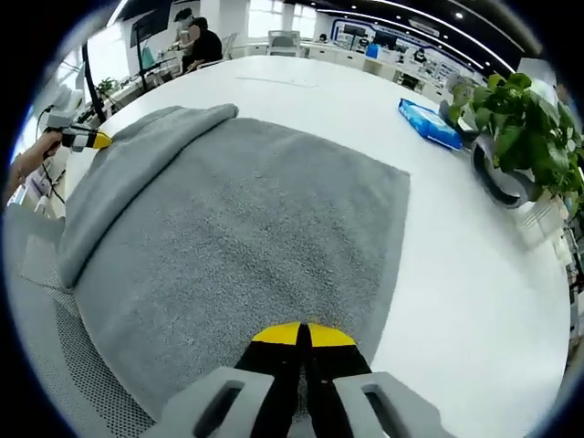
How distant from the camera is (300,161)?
7.23 inches

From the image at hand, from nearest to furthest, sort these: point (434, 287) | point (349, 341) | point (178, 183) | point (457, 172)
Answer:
1. point (349, 341)
2. point (434, 287)
3. point (178, 183)
4. point (457, 172)

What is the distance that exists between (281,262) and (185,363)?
0.310 ft

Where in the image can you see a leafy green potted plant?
(520, 119)

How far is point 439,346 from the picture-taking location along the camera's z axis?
0.11 metres

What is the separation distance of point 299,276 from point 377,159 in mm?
189

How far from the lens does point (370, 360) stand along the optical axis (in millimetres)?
101

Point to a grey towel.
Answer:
[237, 237]

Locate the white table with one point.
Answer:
(474, 274)

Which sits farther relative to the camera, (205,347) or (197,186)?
(197,186)

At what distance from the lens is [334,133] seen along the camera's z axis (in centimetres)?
24.6

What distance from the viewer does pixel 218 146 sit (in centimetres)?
19.0

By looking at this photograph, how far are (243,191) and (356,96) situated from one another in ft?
1.36

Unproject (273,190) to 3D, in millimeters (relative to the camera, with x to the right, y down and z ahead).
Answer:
(-23, -36, 162)

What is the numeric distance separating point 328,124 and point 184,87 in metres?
0.55

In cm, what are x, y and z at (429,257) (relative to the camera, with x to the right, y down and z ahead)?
(12.3, 2.4, 15.2)

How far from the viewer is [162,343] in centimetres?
8.5

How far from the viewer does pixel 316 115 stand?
27.6 cm

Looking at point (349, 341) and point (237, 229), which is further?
point (237, 229)

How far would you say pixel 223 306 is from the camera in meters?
0.11
